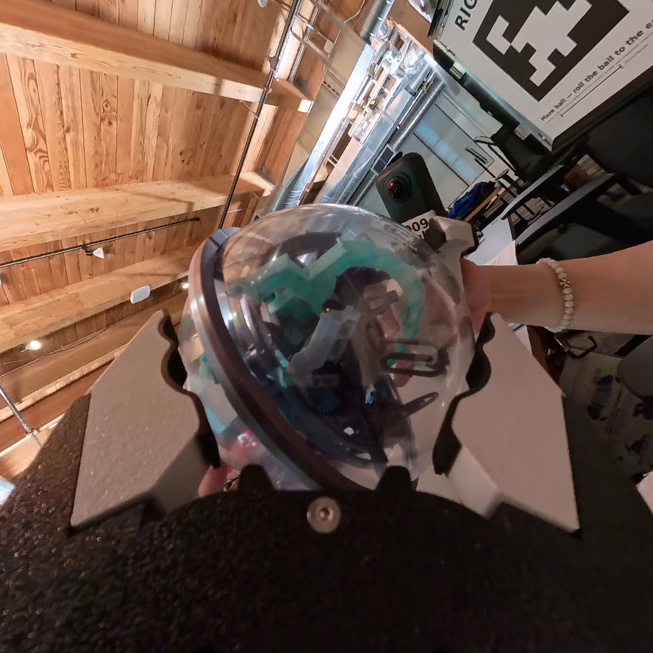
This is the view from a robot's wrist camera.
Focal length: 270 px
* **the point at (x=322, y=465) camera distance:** 9.1 centimeters
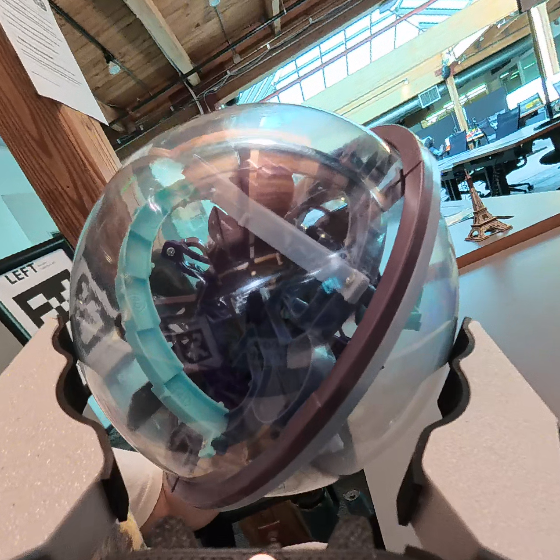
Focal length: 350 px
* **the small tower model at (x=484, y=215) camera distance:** 99.4 centimeters
